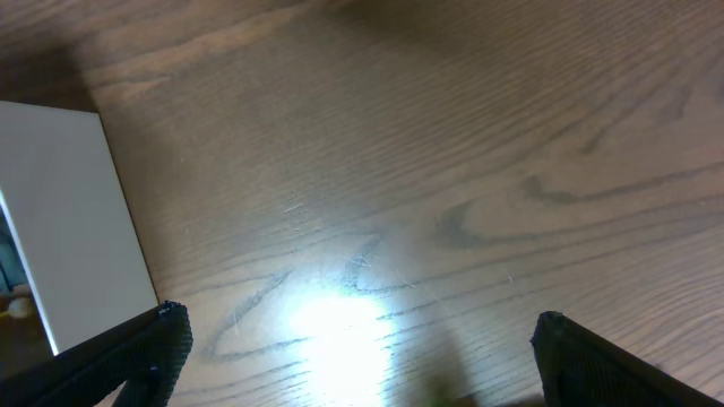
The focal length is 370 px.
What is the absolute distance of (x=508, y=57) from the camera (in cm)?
28.4

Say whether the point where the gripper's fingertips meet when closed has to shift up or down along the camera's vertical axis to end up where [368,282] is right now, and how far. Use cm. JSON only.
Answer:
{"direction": "down", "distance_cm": 3.3}

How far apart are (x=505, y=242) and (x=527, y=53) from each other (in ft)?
0.49

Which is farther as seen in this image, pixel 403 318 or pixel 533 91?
pixel 403 318

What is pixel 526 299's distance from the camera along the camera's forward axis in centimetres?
31.1

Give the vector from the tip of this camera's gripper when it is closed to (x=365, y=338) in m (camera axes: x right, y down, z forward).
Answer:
(0.007, 0.083, 0.222)

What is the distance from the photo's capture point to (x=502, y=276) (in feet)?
1.01

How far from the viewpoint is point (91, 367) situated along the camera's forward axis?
0.07m

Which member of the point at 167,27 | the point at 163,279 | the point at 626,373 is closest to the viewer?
the point at 626,373

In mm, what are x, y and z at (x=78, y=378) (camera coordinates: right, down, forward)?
(-49, 31, 64)

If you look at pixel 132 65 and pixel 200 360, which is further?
pixel 200 360

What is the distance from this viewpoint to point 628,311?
0.31 metres

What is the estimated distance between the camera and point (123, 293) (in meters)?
0.27

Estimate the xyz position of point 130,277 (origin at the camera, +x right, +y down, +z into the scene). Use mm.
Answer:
(-176, 59, 282)

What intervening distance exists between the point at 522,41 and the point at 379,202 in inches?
6.59

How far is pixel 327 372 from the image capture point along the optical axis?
0.32m

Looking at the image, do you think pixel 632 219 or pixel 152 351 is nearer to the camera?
pixel 152 351

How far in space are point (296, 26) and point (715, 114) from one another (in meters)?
0.34

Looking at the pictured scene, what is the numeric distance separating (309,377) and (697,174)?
1.196 feet

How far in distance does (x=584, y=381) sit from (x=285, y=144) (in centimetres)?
25.8

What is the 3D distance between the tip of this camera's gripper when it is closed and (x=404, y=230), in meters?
0.21

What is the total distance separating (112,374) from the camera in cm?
6.9

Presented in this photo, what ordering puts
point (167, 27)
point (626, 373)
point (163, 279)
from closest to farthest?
point (626, 373) < point (167, 27) < point (163, 279)

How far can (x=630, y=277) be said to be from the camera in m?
0.31

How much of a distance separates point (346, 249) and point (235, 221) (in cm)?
9.5

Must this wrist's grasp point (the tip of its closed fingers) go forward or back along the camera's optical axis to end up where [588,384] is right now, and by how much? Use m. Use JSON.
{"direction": "back", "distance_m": 0.021}

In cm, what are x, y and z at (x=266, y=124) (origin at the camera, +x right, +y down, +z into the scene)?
(-7.4, -6.2, 29.3)
